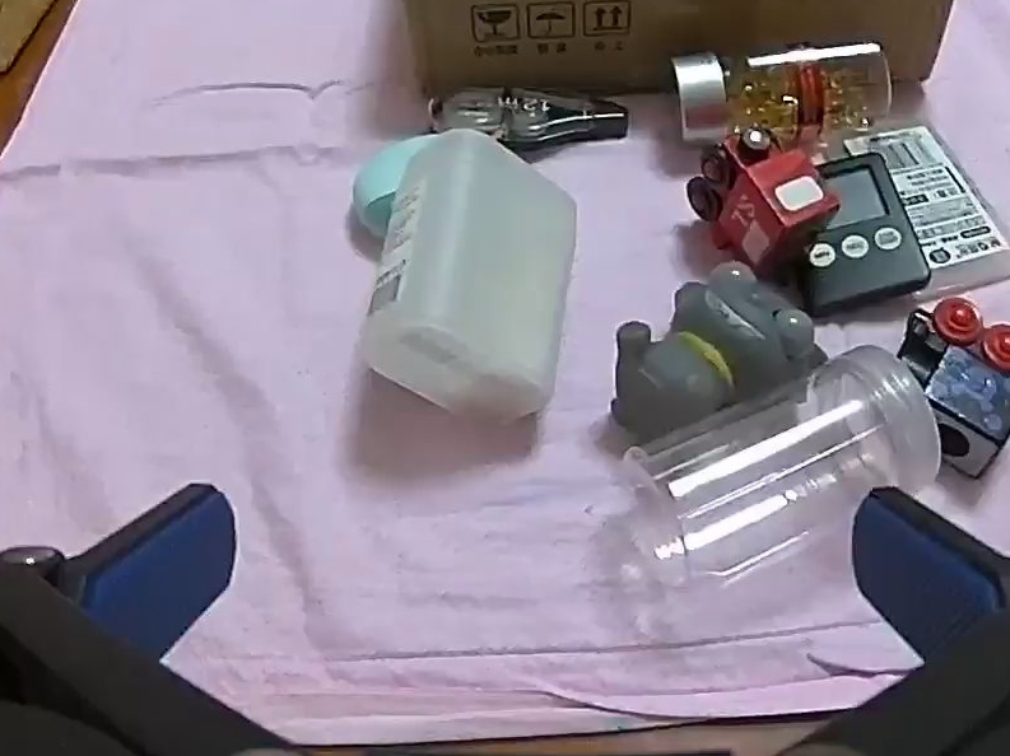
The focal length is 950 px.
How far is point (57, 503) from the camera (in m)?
0.298
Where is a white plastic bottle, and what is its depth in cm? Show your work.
Position in the image: (482, 238)
Edge pixels: (446, 409), (508, 150)
Span in the image = √((508 − 446)² + (409 − 150)²) = 266 px
True span ≈ 9.2 cm
Distance from the camera = focal length × true span ÷ span in the image = 950 × 9.2 ÷ 266 = 32.9 cm
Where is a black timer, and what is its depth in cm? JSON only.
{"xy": [864, 256], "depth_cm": 35.0}
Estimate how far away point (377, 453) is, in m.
0.314
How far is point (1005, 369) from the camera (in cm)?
30.3
